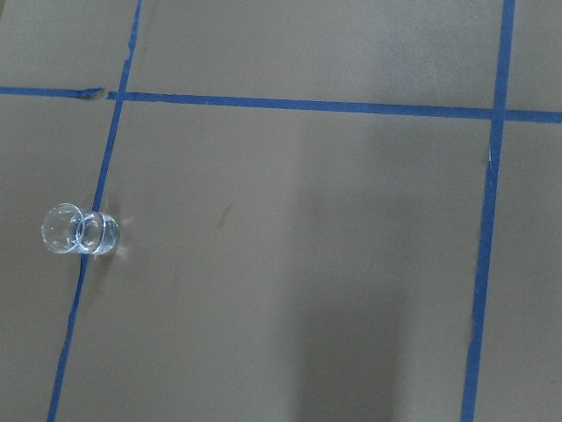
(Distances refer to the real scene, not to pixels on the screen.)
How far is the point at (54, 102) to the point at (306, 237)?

36.0 cm

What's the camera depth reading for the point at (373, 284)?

37.2 cm

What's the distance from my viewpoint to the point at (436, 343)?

35.1 cm

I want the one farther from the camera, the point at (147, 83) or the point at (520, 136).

the point at (147, 83)

